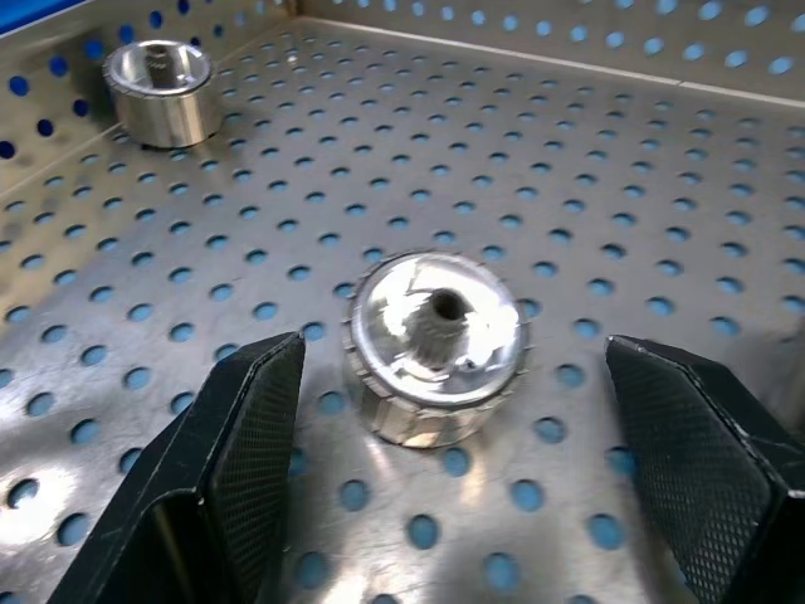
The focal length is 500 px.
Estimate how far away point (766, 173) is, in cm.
16.2
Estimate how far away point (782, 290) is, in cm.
12.9
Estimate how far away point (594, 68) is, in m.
0.21
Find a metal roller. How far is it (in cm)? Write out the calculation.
Pixel: (160, 81)
Edges: (152, 41), (173, 146)
Size in pixels = sqrt((173 - 152)^2 + (146 - 41)^2) = 107 px
Physical size: about 3.5 cm
Distance from the camera = focal length * physical size / size in pixels = 500 * 3.5 / 107 = 16.4 cm
